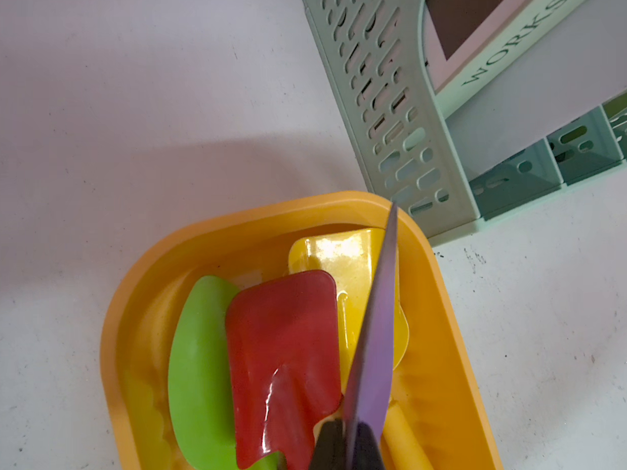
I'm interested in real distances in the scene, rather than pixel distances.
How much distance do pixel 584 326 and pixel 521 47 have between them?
27.9 centimetres

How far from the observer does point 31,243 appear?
7.45 inches

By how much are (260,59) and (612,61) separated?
0.689 feet

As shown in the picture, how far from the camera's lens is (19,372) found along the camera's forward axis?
0.175 metres

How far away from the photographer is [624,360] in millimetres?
321

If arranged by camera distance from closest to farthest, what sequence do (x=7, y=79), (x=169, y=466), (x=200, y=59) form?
(x=169, y=466), (x=7, y=79), (x=200, y=59)

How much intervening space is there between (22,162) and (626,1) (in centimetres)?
29.5

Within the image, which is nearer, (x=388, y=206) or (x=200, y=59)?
(x=388, y=206)

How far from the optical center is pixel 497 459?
17.3 centimetres

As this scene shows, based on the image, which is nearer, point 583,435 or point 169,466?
point 169,466

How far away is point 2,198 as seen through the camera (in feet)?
0.624

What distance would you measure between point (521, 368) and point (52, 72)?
386 millimetres

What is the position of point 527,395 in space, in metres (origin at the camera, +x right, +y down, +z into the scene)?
(0.184, 0.129, 0.271)

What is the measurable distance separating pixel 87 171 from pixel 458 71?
0.208 metres

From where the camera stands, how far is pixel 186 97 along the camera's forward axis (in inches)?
9.18

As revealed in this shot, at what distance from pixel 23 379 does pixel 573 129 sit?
1.276ft

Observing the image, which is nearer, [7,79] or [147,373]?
[147,373]

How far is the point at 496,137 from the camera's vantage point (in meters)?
0.203

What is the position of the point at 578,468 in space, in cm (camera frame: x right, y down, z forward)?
(23.5, 19.3, 27.2)

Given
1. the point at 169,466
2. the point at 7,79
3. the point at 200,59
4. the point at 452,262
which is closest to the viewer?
the point at 169,466

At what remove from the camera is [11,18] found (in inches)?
8.33

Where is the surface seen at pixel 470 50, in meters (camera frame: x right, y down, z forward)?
(0.076, -0.082, 0.159)

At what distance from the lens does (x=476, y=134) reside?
21.5 cm
